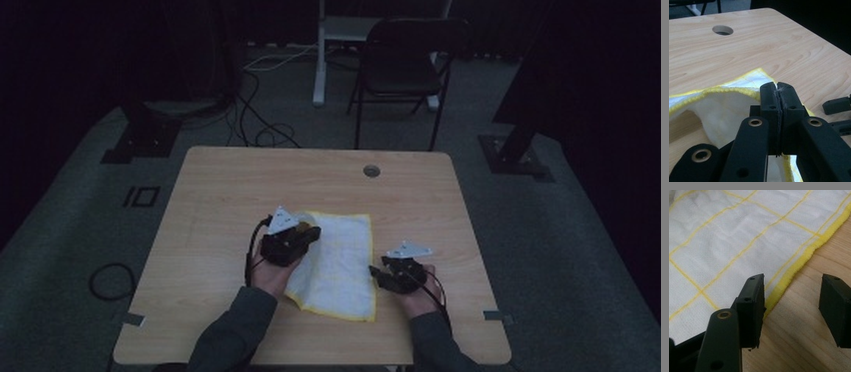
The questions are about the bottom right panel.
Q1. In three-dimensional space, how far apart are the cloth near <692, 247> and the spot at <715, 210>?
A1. roughly 0.049 metres

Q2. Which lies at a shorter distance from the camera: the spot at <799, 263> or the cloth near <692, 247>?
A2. That's the spot at <799, 263>.

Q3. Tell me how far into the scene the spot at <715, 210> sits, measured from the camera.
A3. I'd say 0.168 metres.

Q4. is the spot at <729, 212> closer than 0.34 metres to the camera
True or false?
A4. True

